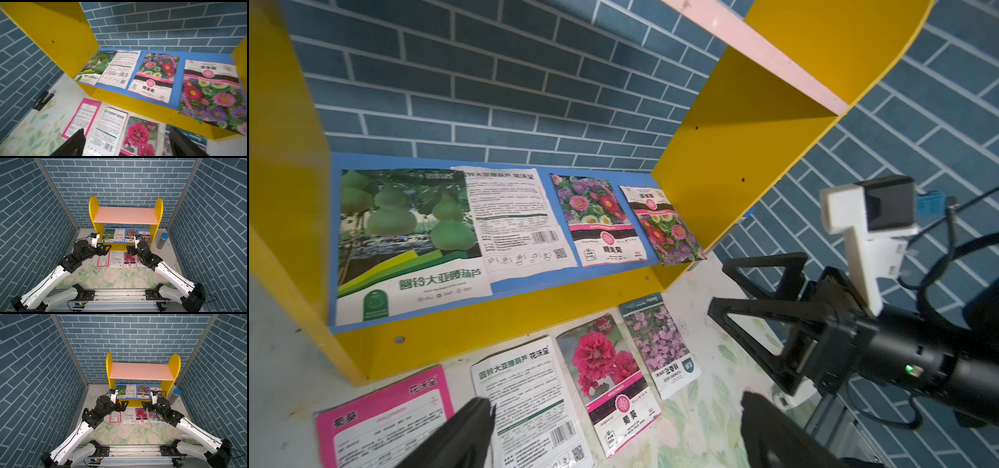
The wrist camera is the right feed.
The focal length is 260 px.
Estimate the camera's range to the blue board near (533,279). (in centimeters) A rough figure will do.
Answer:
30 centimeters
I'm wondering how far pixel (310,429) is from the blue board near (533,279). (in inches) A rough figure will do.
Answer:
10 inches
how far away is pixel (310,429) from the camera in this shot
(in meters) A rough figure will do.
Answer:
0.27 meters
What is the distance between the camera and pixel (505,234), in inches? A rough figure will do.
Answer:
13 inches
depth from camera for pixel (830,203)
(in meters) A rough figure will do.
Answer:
0.19 meters
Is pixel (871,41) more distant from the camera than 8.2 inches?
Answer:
Yes
